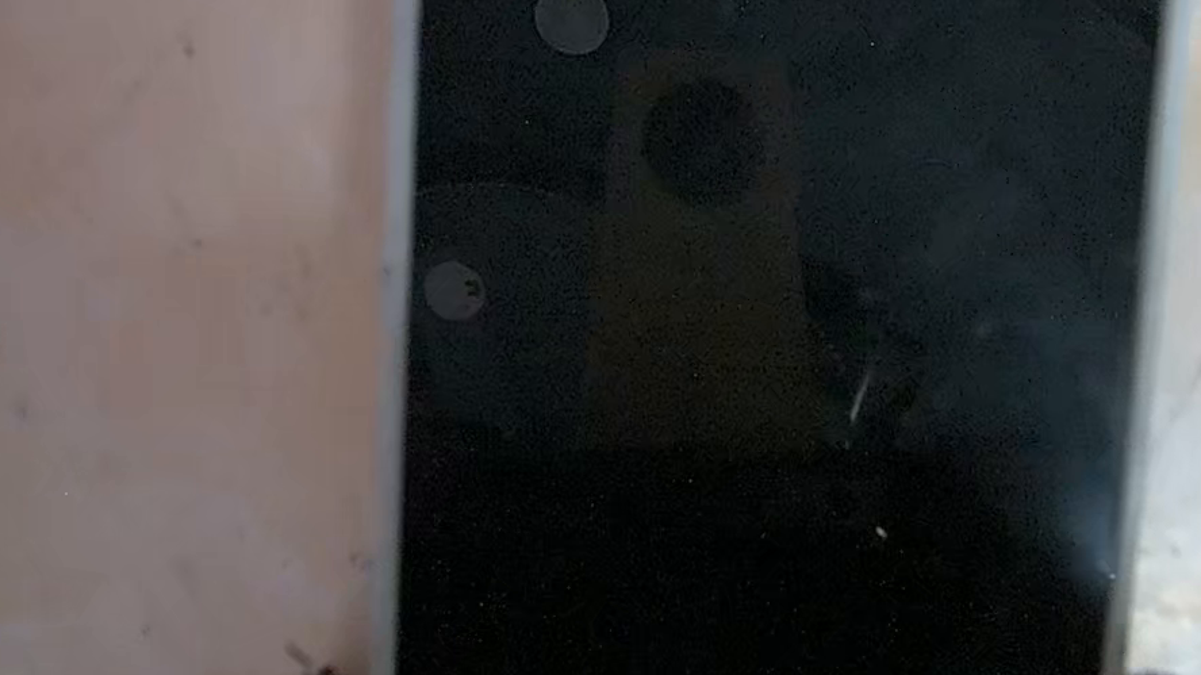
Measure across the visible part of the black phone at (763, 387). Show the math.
Real span ≈ 7.5 cm
Edge pixels: (399, 364), (1143, 412)
Span in the image = sqrt((1143 - 399)^2 + (412 - 364)^2) = 746 px
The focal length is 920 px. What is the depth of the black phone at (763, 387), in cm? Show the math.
Depth = focal length * real span / span in the image = 920 * 7.5 / 746 = 9.2 cm
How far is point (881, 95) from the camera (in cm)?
8.9
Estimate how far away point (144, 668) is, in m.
0.096
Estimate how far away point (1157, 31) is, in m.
0.091
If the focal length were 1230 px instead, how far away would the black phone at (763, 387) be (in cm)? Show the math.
Depth = focal length * real span / span in the image = 1230 * 7.5 / 746 = 12.4 cm
